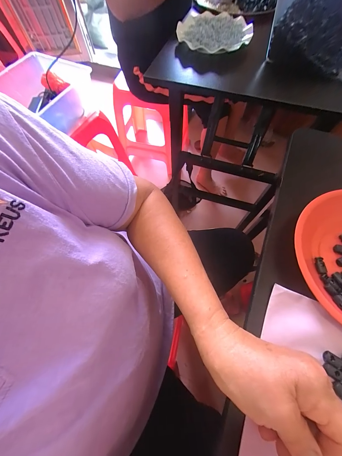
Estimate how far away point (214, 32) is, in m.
0.469
